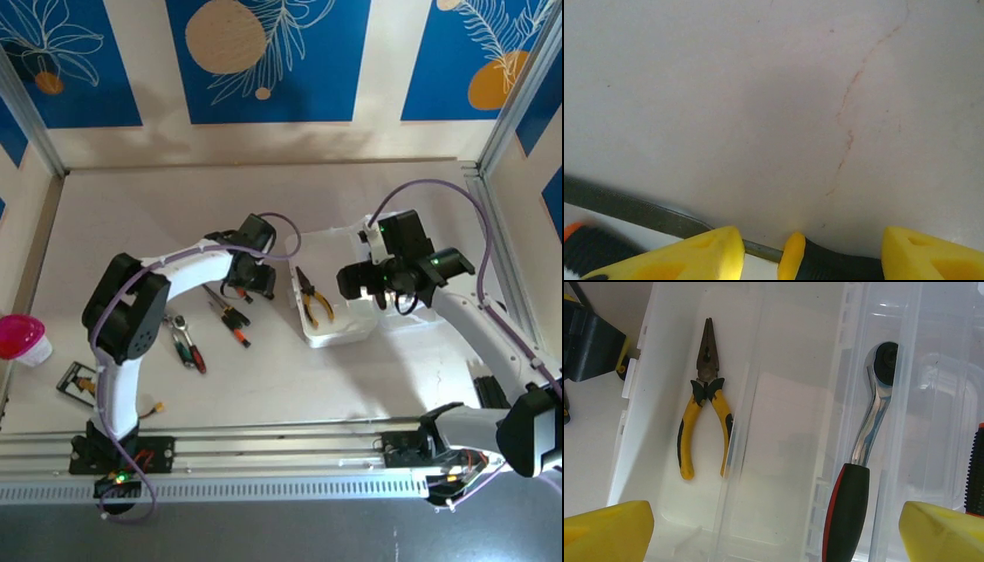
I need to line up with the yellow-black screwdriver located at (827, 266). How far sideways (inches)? 0.2 inches right
